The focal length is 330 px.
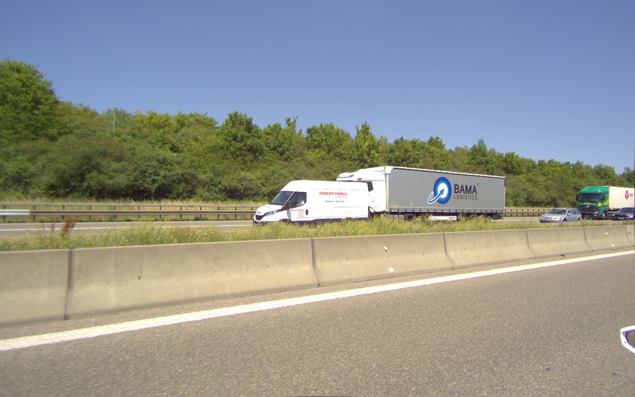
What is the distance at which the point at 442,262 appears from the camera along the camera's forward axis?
730cm

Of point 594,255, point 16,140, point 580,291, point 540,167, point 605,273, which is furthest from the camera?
point 540,167

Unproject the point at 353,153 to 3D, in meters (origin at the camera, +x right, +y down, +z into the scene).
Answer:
(5.39, -7.36, 52.46)

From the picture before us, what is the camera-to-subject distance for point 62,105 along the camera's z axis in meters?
36.0

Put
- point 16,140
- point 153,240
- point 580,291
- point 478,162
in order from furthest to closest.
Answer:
point 478,162, point 16,140, point 580,291, point 153,240

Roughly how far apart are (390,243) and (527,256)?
4785mm

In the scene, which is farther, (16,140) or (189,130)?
(189,130)

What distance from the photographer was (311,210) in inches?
609

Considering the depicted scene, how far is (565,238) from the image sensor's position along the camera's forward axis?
415 inches

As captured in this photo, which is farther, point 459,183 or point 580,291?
point 459,183

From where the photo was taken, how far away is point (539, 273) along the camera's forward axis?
699 cm

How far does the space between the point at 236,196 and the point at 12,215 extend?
18013mm

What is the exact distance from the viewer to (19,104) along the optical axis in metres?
33.0

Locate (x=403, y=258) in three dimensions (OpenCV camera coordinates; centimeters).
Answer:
(177, 117, 687)

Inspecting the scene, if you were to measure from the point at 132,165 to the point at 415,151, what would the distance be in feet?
137

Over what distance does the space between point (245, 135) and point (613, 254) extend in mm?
38755

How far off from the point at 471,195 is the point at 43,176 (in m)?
35.6

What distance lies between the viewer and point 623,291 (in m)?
5.75

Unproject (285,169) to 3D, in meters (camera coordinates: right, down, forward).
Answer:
(-4.25, -3.77, 40.79)

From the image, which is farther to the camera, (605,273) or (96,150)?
(96,150)

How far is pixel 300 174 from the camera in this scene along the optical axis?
40.9 meters

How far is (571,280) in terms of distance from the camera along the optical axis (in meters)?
6.43

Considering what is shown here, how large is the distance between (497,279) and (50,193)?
110 ft
